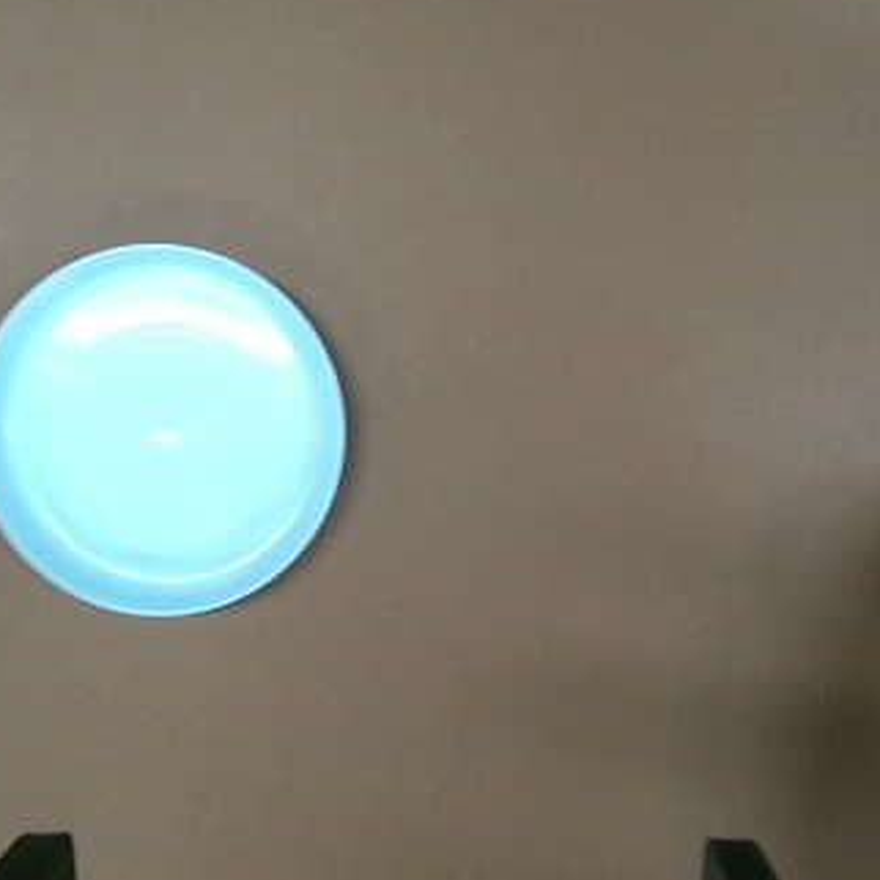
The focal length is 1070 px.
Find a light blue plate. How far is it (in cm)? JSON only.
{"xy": [157, 396], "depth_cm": 54.0}
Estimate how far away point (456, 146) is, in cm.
53.9
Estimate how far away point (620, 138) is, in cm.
53.9
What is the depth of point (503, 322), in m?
0.546
